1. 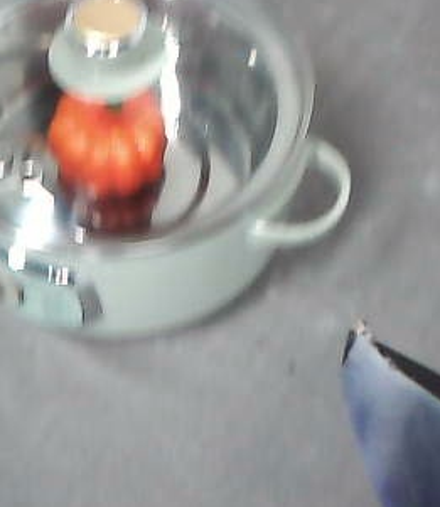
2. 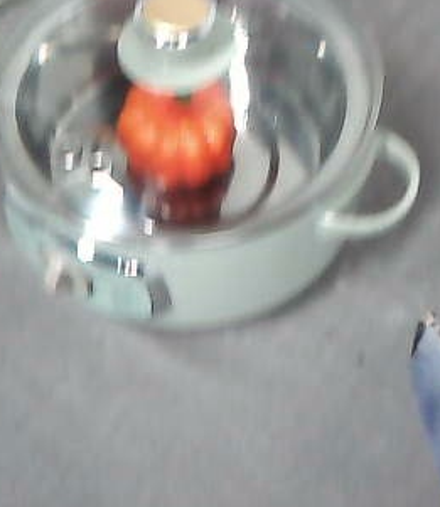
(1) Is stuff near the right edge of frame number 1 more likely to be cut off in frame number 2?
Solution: Yes.
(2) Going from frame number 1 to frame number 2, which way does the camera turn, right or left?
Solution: Left.
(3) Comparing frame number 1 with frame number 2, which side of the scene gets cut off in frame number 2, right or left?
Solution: Right.
